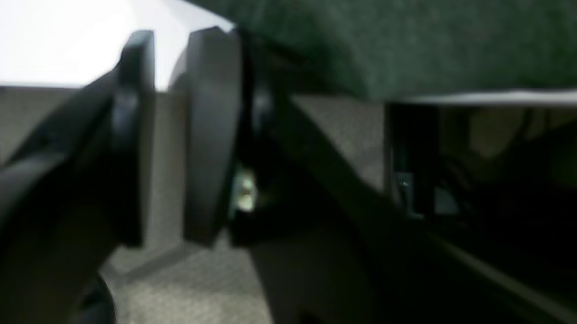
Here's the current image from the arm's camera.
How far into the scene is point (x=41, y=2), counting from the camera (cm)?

11.8 centimetres

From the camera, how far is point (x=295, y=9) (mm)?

118 millimetres

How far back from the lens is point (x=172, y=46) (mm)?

117 millimetres

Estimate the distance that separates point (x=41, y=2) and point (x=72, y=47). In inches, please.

0.6 inches

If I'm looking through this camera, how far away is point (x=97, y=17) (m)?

0.117 metres

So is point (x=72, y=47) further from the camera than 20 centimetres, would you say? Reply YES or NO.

NO

